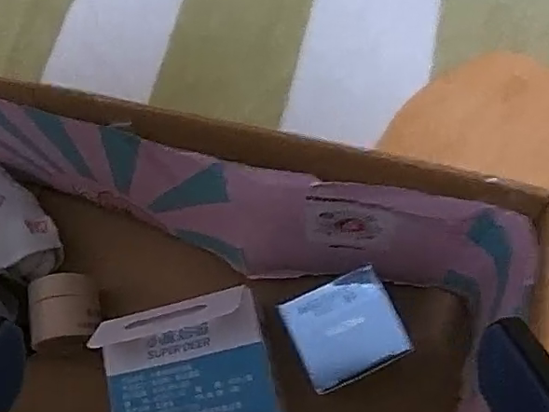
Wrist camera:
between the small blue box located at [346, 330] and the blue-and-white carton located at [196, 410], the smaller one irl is the small blue box.
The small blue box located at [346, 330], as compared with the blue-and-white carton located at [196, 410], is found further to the right in the image.
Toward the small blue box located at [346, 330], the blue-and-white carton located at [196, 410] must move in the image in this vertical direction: up.
